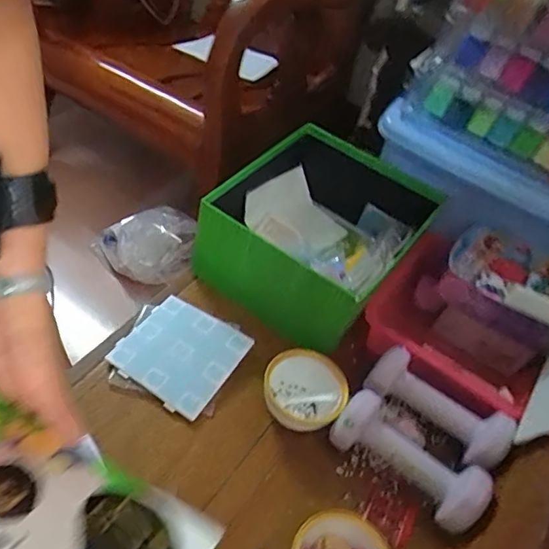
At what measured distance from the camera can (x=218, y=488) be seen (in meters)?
0.60

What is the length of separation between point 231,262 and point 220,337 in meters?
0.11

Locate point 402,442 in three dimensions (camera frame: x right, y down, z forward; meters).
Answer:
(0.149, 0.199, 0.625)

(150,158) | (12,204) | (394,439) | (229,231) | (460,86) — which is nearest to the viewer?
(12,204)

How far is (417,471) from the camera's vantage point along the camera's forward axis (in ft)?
2.02

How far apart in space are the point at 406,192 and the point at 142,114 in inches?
25.48

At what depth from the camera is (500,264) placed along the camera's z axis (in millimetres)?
810

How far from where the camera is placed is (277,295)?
28.24 inches

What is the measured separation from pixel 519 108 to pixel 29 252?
26.28 inches

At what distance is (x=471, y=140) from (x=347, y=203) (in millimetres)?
203

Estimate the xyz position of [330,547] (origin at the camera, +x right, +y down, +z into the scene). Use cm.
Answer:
(5.9, 28.6, 53.5)

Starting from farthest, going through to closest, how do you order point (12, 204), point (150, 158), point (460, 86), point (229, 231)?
point (150, 158)
point (460, 86)
point (229, 231)
point (12, 204)

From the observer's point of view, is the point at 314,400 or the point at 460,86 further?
the point at 460,86

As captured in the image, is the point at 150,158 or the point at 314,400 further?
the point at 150,158

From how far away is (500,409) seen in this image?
2.163 ft

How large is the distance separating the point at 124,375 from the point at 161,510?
0.29 metres

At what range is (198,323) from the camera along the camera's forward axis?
28.14 inches

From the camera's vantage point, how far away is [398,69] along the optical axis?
3.335 ft

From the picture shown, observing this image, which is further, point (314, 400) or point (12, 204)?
point (314, 400)

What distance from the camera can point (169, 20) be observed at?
163.5 centimetres

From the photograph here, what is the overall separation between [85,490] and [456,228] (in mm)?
619

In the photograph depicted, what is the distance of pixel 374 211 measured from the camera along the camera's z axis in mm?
881

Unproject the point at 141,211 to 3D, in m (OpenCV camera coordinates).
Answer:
(-0.311, -0.146, 1.211)
